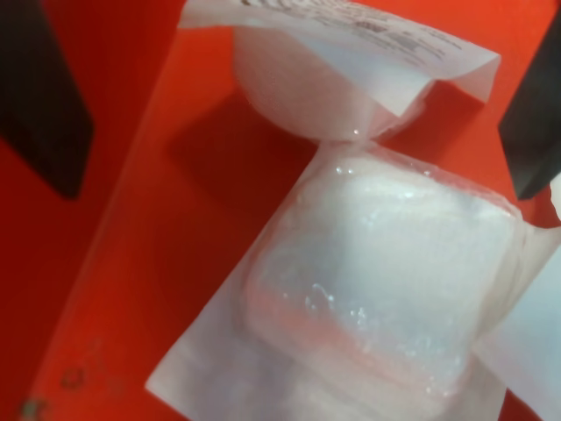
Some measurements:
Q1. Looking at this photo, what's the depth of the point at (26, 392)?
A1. 12.3 cm

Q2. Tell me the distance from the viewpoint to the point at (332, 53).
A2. 12.2 cm

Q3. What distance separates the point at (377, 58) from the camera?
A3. 12.5 cm

